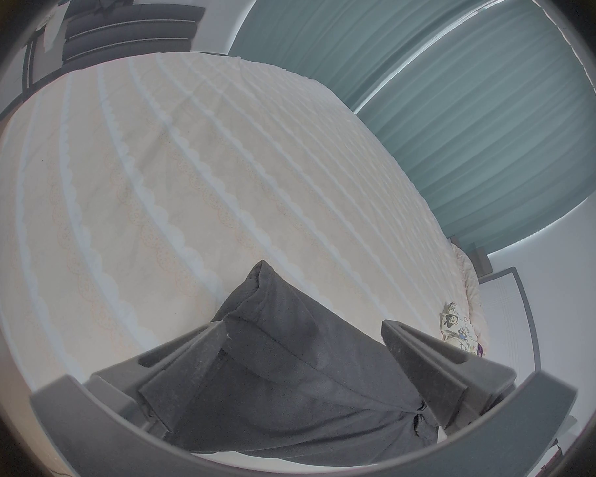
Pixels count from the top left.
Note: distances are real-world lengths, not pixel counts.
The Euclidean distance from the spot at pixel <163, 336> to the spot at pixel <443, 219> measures 1850 mm.
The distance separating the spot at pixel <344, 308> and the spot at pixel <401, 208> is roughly 496 mm.
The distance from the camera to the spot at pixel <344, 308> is 226 mm.
